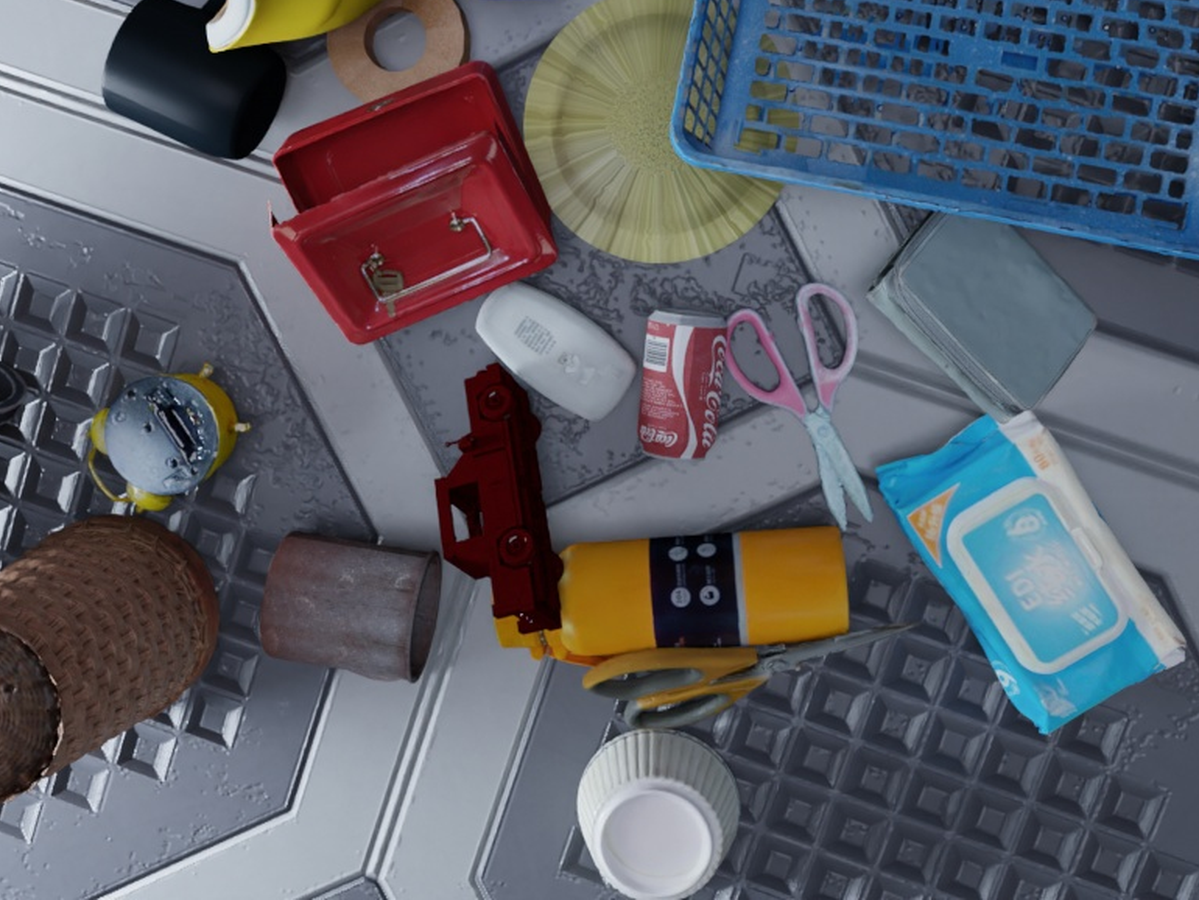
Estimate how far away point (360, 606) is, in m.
0.939
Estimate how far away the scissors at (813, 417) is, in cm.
96.4
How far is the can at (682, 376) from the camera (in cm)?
95.3
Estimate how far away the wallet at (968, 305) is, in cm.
91.6
